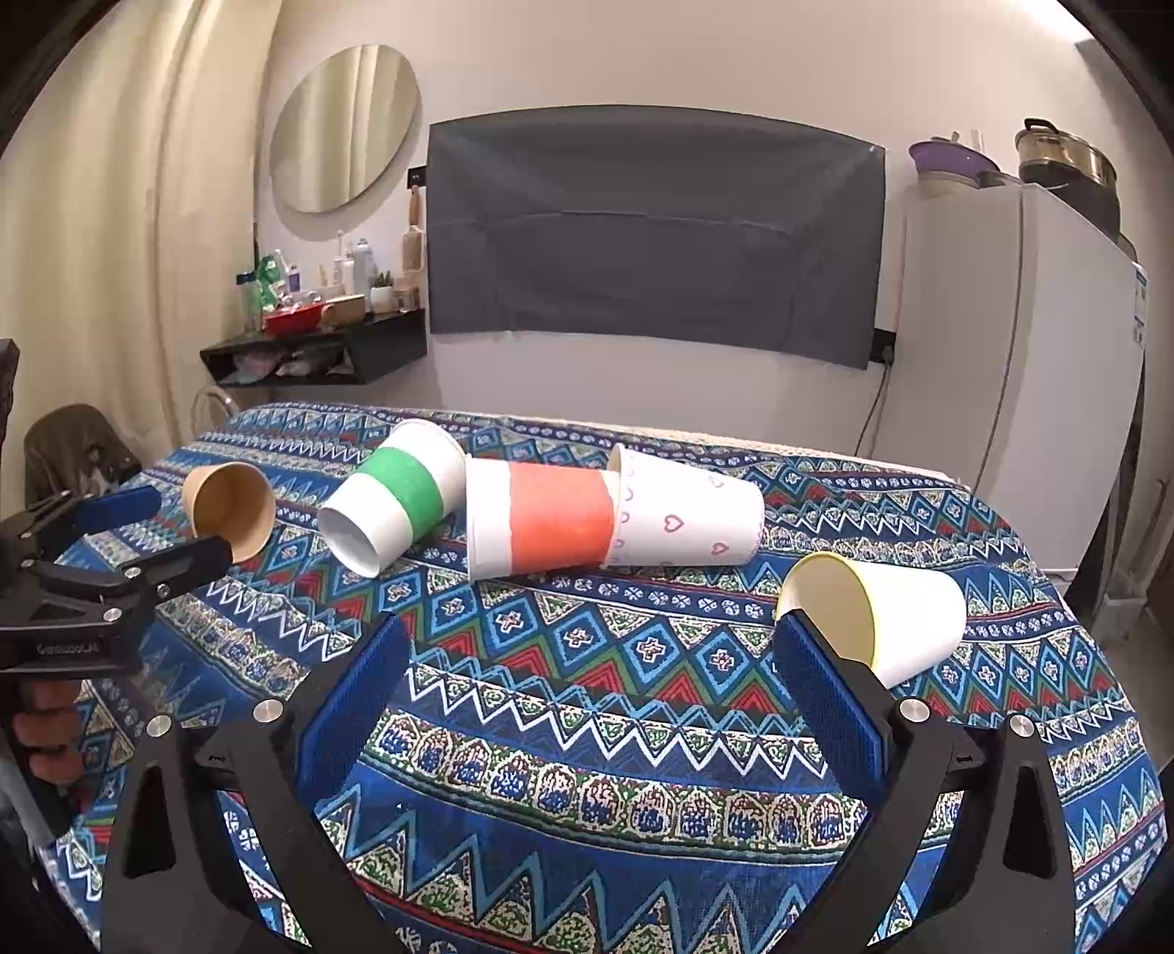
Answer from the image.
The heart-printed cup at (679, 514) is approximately 0.058 m in width.
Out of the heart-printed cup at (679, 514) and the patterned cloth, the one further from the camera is the heart-printed cup.
